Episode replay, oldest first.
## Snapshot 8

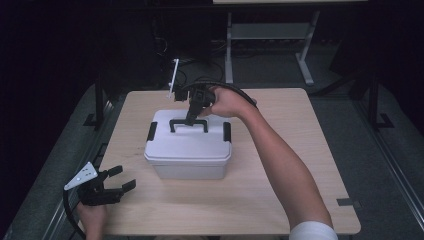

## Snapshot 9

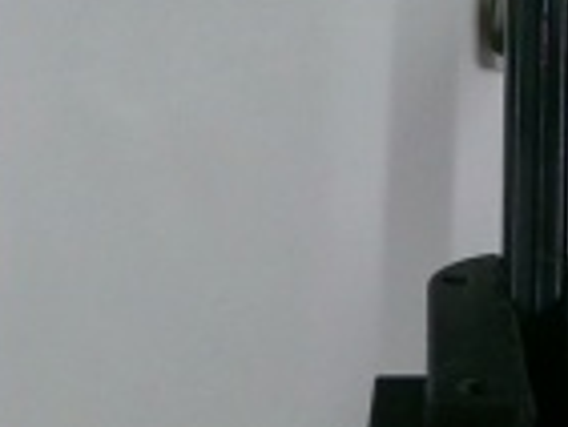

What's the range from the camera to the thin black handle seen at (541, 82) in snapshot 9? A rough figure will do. 108 mm
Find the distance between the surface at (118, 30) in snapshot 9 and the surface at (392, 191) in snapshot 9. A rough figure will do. 111 mm
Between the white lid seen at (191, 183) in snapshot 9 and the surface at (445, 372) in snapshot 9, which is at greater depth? The white lid seen at (191, 183) in snapshot 9
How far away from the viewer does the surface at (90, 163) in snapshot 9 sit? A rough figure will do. 322 mm
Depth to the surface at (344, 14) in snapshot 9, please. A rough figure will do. 301 mm
